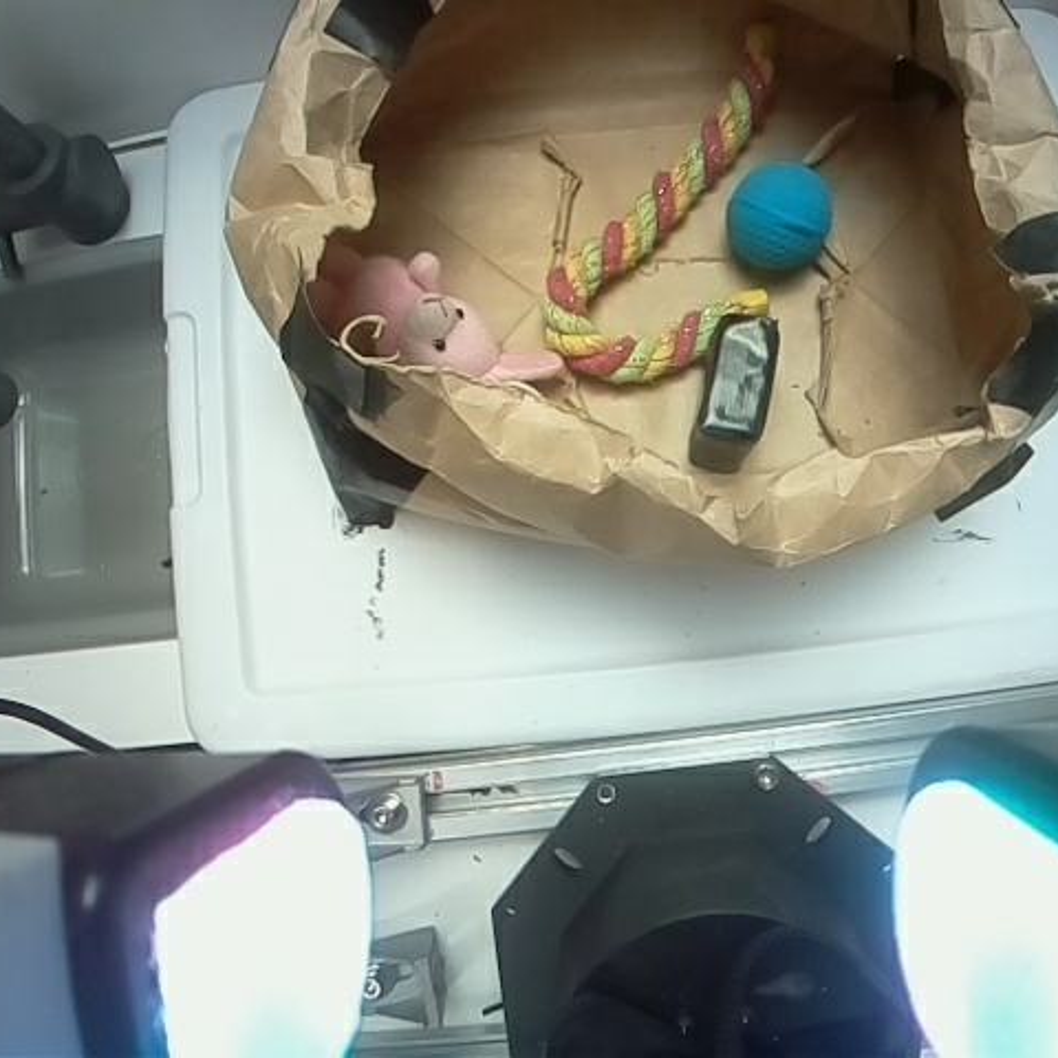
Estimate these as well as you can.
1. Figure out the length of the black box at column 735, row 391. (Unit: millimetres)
Approximately 59 millimetres.
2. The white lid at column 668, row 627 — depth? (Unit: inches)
Roughly 11.1 inches.
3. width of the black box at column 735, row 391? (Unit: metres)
Approximately 0.023 metres.
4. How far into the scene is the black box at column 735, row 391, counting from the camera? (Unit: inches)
The camera is 10.4 inches from the black box at column 735, row 391.
